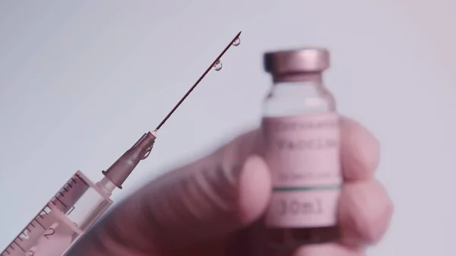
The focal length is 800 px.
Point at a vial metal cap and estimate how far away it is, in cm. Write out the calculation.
Pixel: (296, 61)
Opposite edges: (263, 62), (329, 58)
Span in pixels = sqrt((329 - 263)**2 + (62 - 58)**2) = 66 px
True span ~ 2.0 cm
Distance = focal length * true span / span in pixels = 800 * 2.0 / 66 = 24.2 cm
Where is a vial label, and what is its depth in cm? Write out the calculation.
Pixel: (303, 170)
Opposite edges: (303, 115), (303, 226)
Span in pixels = 226 - 115 = 111 px
True span ~ 3.3 cm
Distance = focal length * true span / span in pixels = 800 * 3.3 / 111 = 23.8 cm
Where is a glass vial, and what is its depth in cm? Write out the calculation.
Pixel: (302, 149)
Opposite edges: (297, 50), (305, 243)
Span in pixels = sqrt((305 - 297)**2 + (243 - 50)**2) = 193 px
True span ~ 5.7 cm
Distance = focal length * true span / span in pixels = 800 * 5.7 / 193 = 23.6 cm
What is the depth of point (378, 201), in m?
0.274
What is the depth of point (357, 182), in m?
0.278
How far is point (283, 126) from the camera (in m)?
0.233
